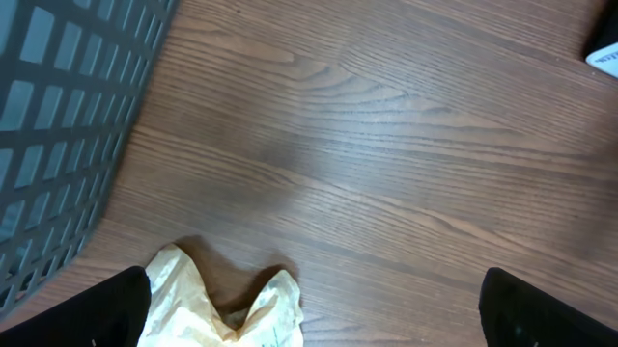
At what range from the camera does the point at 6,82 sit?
14.4cm

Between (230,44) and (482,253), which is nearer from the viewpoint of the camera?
(230,44)

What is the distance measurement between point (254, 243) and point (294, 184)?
84 millimetres

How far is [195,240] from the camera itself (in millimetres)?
362

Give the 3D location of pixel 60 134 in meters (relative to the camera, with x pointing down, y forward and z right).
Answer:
(-0.026, 0.199, -0.161)

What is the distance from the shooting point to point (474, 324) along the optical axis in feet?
1.303

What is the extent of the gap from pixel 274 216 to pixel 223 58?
0.599 ft

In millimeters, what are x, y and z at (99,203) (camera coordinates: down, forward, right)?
(31, 332, -226)

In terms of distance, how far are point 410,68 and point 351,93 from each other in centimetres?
7.1

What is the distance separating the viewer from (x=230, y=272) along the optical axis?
14.55 inches

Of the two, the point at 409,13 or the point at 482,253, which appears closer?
the point at 409,13

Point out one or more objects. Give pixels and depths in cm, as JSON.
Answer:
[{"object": "grey basket", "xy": [58, 126], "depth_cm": 19.4}, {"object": "beige bag", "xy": [187, 310], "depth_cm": 31.2}]

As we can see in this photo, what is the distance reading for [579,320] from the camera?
64 mm

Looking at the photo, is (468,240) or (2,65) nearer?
(2,65)

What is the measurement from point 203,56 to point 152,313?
0.273m

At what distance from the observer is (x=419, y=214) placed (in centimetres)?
37.2

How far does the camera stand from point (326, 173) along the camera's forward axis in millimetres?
359

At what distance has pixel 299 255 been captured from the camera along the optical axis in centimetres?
37.1
